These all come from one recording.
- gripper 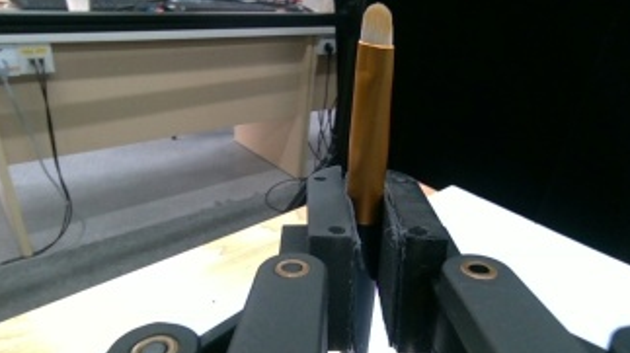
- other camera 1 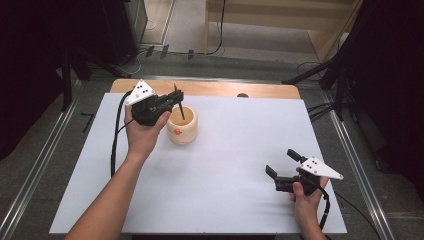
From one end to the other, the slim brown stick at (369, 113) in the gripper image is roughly 2 inches.
